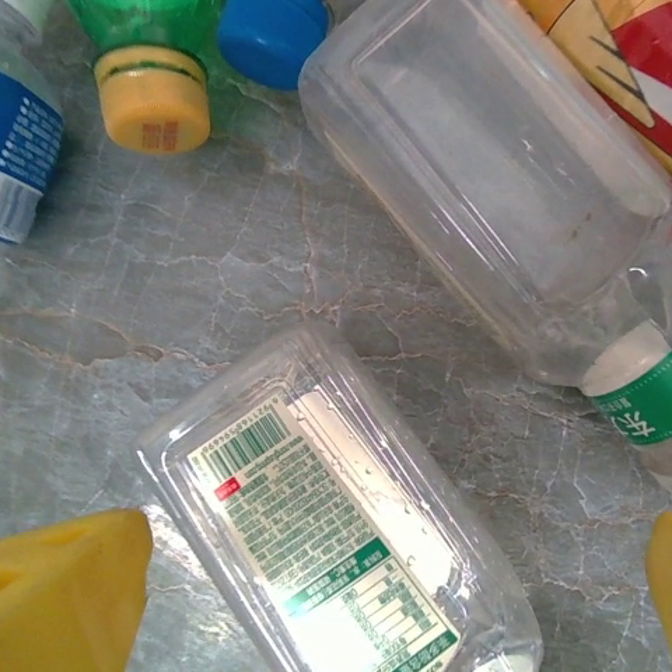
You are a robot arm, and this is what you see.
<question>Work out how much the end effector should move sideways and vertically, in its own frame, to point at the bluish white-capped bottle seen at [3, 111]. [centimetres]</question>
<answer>Shift 11.4 cm left and 6.1 cm up.</answer>
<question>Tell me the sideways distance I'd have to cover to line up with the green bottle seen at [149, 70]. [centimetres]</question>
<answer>I'd say 7.0 cm left.</answer>
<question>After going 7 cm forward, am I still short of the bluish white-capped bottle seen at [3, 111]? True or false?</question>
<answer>True.</answer>
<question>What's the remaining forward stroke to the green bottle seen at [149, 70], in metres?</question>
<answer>Approx. 0.100 m.</answer>
